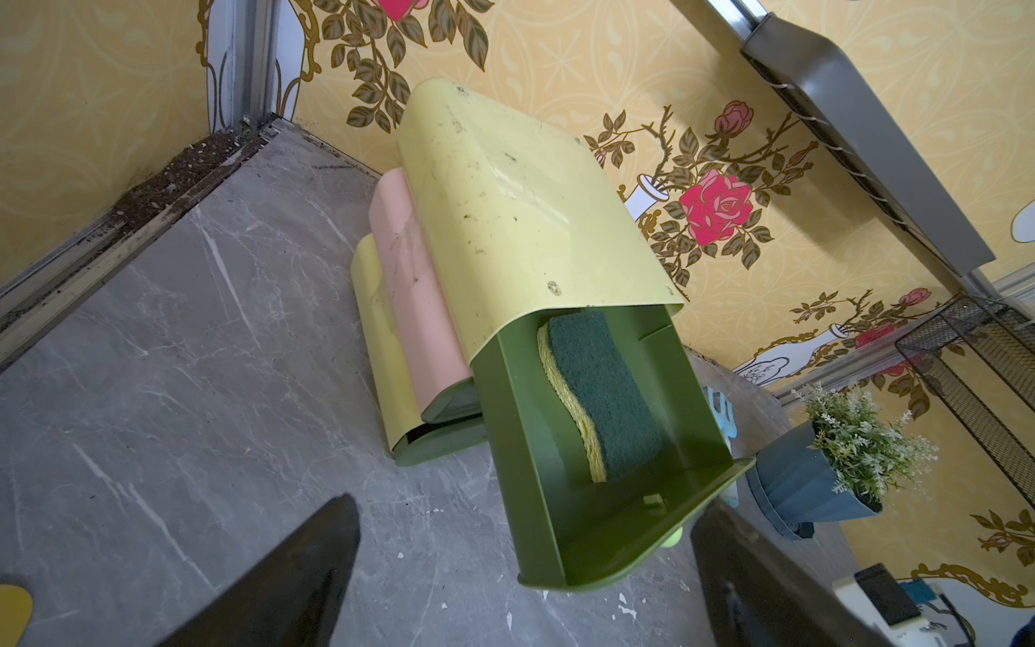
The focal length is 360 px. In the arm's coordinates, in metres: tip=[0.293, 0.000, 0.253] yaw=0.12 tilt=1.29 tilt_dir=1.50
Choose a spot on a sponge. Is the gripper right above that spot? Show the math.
Sponge: pixel (584, 365)
Spot straight below the gripper: (329, 620)
Gap right in the image ≈ 0.097 m
Gap up in the image ≈ 0.125 m
Image right, in the arm's axes = (cos(yaw), sin(yaw)) = (cos(0.12), sin(0.12)) = (0.993, 0.120)
Image up, in the arm's axes = (-sin(yaw), cos(yaw)) = (-0.120, 0.993)
Move = gap right · image right + gap up · image up = 0.097 · (0.993, 0.120) + 0.125 · (-0.120, 0.993) = (0.081, 0.136) m
Target = tip + move = (0.293, 0.000) + (0.081, 0.136) = (0.374, 0.136) m
Length of the move = √(0.081² + 0.136²) = 0.158 m
Lined up (within 0.02 m)? 0.158 ≥ 0.02, so no
